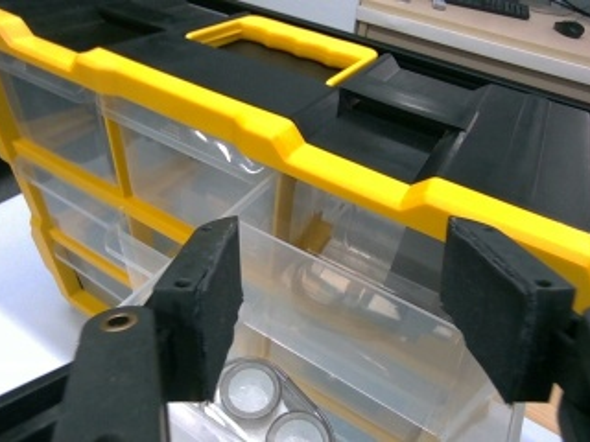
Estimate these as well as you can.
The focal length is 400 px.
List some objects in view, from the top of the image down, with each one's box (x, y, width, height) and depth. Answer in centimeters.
1. black computer mouse: [553, 20, 31, 19]; 118.8 cm
2. clear plastic drawer: [105, 98, 166, 129]; 23.2 cm
3. clear plastic drawer: [18, 160, 106, 107]; 32.7 cm
4. clear plastic drawer: [124, 223, 398, 217]; 17.9 cm
5. clear plastic drawer: [53, 245, 78, 61]; 36.1 cm
6. metal ring: [100, 311, 38, 21]; 8.6 cm

